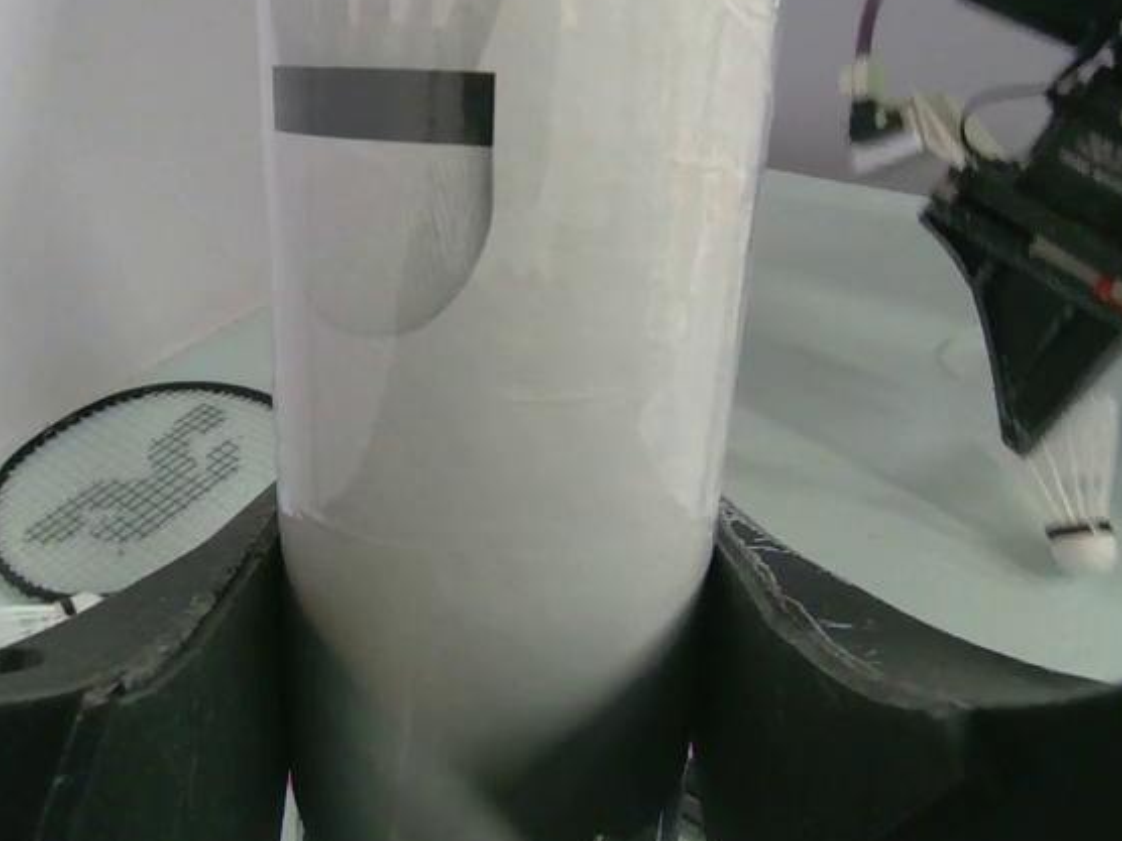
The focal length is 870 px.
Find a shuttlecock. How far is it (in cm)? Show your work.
Location: (1068, 468)
Edge pixels: (1064, 569), (1067, 414)
Apparent size = sqrt((1067 - 1064)**2 + (569 - 414)**2) = 155 px
Actual size ~ 7.3 cm
Depth = focal length * actual size / apparent size = 870 * 7.3 / 155 = 41.0 cm
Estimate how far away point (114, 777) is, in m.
0.06
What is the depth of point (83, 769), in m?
0.06
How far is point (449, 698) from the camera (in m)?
0.09
